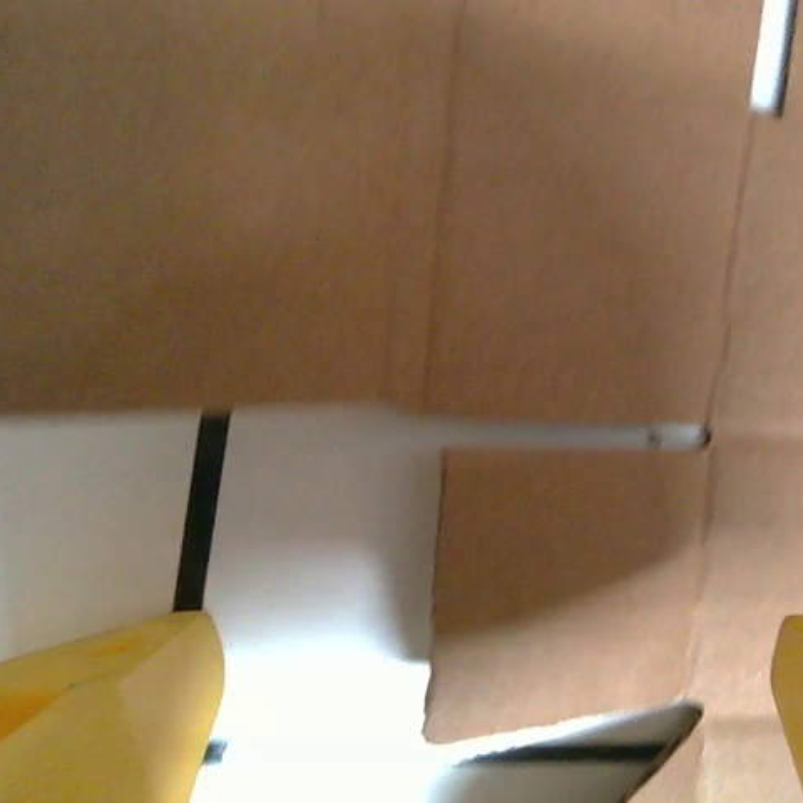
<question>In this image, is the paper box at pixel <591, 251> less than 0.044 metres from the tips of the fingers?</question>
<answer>No.</answer>
